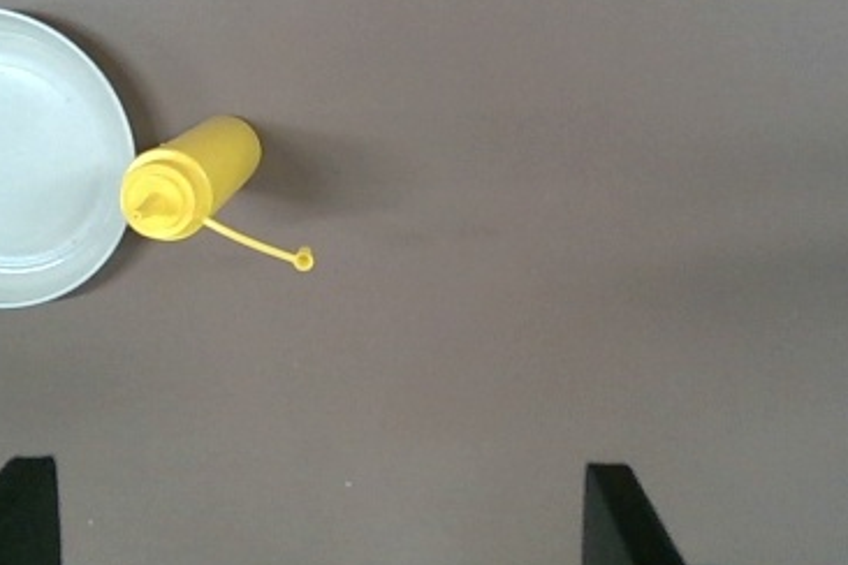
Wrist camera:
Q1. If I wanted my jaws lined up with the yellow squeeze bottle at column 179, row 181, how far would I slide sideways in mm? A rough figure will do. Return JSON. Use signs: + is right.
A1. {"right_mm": -87}

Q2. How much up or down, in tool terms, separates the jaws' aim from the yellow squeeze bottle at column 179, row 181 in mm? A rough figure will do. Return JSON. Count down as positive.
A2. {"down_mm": -16}

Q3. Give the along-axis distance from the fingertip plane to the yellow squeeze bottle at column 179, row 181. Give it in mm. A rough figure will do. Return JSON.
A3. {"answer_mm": 275}

